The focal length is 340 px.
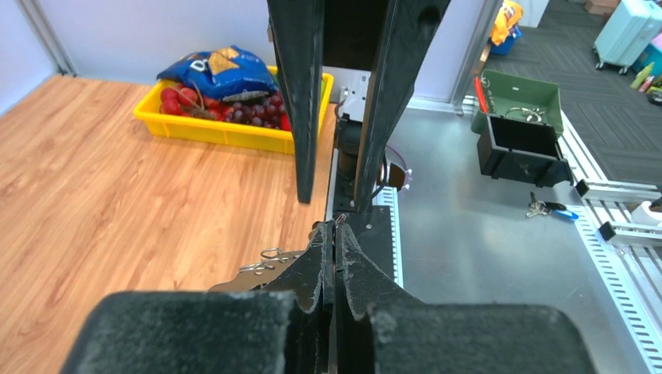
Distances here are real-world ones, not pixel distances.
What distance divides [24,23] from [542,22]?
14.546 feet

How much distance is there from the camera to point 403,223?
0.598m

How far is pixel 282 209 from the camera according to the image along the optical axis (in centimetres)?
60.0

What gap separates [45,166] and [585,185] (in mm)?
1050

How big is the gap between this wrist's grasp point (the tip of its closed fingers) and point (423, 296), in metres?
0.408

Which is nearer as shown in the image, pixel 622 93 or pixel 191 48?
pixel 191 48

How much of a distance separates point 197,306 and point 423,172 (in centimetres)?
68.7

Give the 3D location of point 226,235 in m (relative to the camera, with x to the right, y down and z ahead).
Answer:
(-0.183, 0.075, 0.555)

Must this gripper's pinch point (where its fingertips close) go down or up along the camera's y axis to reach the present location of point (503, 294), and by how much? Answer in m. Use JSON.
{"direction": "down", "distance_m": 0.145}

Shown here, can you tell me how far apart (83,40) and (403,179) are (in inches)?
33.43

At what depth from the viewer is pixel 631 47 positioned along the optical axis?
2.894 meters

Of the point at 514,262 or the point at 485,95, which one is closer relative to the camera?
the point at 514,262

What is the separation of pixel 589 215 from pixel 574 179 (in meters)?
0.099

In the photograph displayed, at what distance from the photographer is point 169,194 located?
1.978 ft

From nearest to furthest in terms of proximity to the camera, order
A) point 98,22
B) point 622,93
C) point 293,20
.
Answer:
point 293,20, point 98,22, point 622,93

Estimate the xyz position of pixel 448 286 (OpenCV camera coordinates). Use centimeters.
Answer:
(17.3, 15.0, 52.2)

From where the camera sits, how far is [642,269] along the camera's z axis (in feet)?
1.887

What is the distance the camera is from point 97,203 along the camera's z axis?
576mm

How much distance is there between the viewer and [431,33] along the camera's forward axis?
0.121m

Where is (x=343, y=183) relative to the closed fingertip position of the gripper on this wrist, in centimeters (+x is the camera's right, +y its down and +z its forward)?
(1.3, -3.0, 49.5)

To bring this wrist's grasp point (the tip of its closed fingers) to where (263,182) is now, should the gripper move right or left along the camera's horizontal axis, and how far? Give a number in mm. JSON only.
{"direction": "left", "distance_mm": 138}

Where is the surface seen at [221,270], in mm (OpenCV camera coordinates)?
(-176, 123, 512)

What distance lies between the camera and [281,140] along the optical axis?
663 mm

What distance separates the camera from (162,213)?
0.575 meters

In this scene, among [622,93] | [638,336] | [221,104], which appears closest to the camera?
[638,336]

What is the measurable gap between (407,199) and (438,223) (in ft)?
0.234

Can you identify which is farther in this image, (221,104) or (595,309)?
(221,104)
